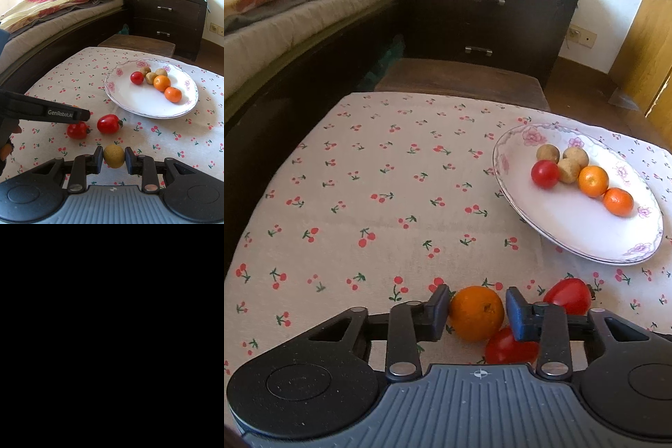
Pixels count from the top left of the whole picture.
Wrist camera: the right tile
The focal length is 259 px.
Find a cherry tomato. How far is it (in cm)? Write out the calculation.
Location: (545, 173)
Endpoints: (545, 159), (545, 190)
Size in the image = 190 - 159 = 31 px
Actual size ≈ 2.8 cm
Distance from the camera = focal length · actual size / size in the image = 259 · 2.8 / 31 = 23.4 cm
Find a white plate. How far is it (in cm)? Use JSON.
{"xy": [567, 227], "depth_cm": 22.3}
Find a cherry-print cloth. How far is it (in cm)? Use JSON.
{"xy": [349, 192], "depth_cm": 20.1}
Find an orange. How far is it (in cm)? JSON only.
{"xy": [477, 311], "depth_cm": 14.3}
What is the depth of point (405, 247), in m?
0.18
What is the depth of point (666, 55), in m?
0.65
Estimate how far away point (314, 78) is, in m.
0.27
